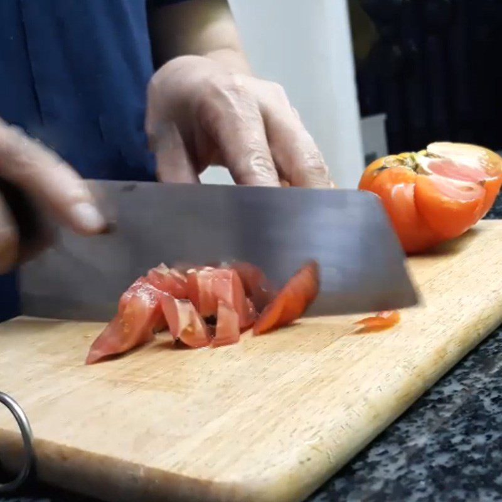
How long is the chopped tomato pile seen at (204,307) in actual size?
11.5 cm
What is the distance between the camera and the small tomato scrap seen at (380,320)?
57.9 cm
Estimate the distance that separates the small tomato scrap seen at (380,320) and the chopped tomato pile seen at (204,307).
9.3 cm
